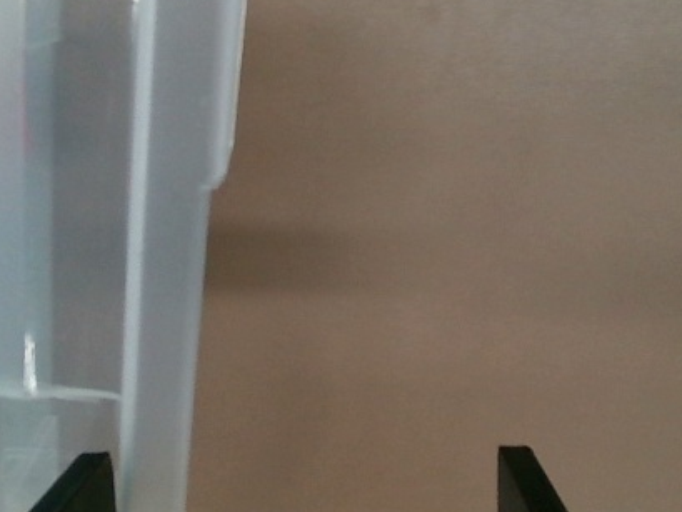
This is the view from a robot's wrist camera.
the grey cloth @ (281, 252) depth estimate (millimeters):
No grey cloth in view.
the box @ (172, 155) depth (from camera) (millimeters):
153
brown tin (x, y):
Not in this picture.
